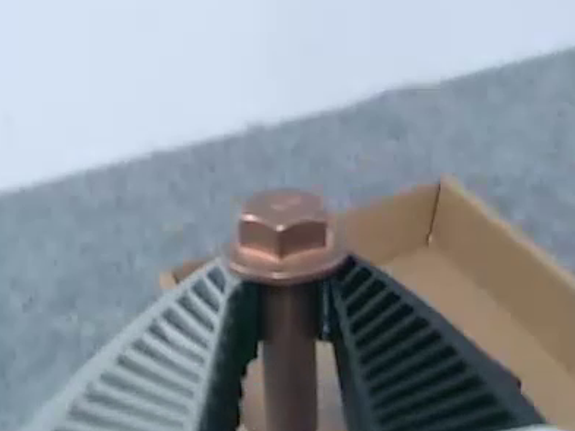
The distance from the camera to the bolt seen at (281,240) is eleven centimetres.
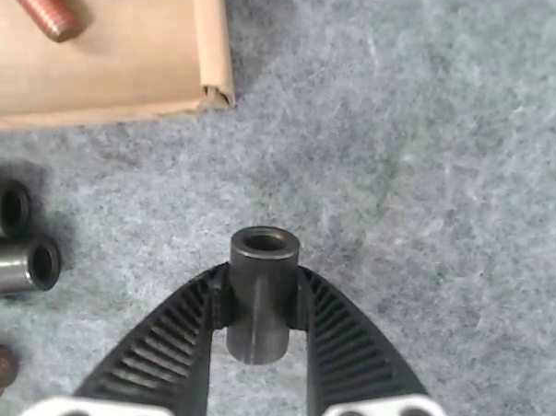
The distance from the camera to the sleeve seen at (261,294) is eleven centimetres.
